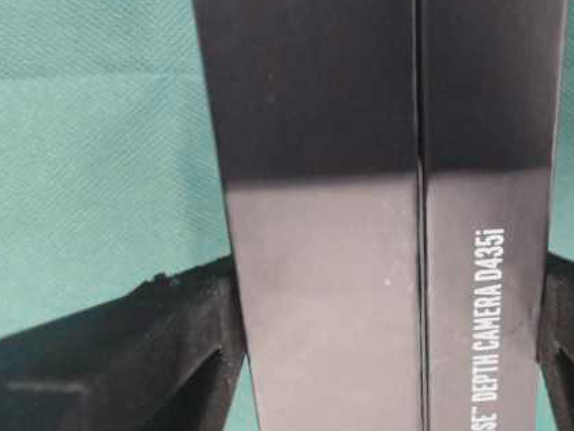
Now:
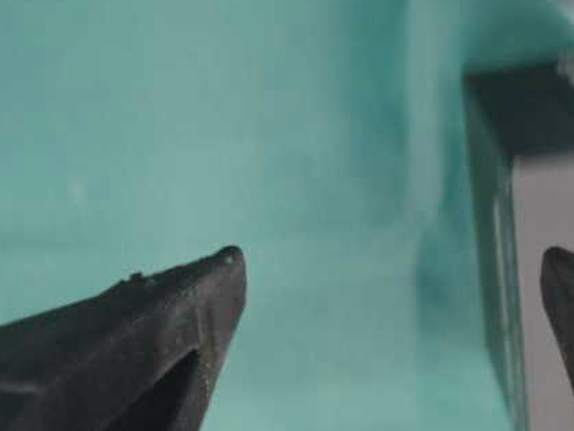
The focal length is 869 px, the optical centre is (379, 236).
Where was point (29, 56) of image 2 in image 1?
out of view
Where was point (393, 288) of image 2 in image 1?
[139, 202]
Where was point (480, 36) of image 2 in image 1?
out of view
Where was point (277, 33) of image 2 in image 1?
out of view
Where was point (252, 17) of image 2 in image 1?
out of view
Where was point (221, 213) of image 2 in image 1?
out of view
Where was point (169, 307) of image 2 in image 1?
on the gripper
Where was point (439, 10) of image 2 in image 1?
out of view
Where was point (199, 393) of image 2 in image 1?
on the gripper
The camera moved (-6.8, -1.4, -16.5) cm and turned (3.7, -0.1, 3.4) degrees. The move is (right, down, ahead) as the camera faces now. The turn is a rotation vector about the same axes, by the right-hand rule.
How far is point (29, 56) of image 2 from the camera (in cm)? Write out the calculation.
In image 1: out of view, so can't triangulate
Estimated depth ≈ 32.0 cm
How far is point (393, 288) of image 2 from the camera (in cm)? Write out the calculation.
In image 1: (139, 202)
Lens distortion: small
Corrected for the turn = (139, 202) rotated by (-3.7, 0.1, -3.4) degrees = (141, 272)
Shift in x = 141 − 393 = -252 px
Pixels from centre = 141 − 379 = -238 px
Depth = (focal length × move right − pixels from centre × move ahead) / shift = (869 × (-6.8) − (-238) × (-16.5)) / (-252) = (-5909.2 − 3927) / (-252) = -9836.2 / (-252) = 39.0 cm
